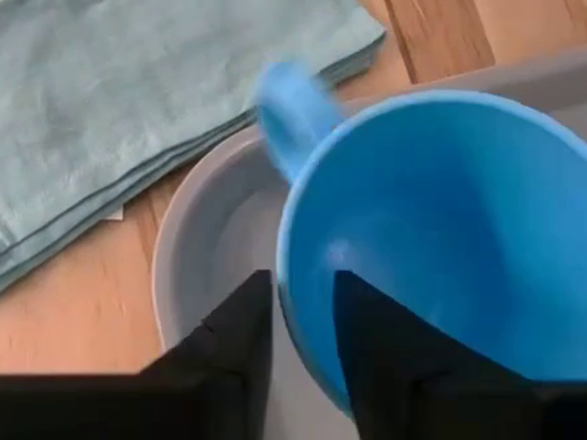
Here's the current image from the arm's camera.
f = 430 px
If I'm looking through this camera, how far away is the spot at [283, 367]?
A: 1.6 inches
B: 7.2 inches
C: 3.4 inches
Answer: B
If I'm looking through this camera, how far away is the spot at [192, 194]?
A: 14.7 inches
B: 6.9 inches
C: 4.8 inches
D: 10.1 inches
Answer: B
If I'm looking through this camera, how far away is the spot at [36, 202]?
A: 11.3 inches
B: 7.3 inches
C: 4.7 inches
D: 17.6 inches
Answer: B
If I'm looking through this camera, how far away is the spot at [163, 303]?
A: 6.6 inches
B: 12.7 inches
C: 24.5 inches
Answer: A
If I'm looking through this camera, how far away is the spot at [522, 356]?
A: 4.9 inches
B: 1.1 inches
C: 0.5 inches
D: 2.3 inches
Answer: A
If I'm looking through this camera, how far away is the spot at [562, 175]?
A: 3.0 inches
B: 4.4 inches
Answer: B
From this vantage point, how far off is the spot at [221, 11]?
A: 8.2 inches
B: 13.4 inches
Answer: A
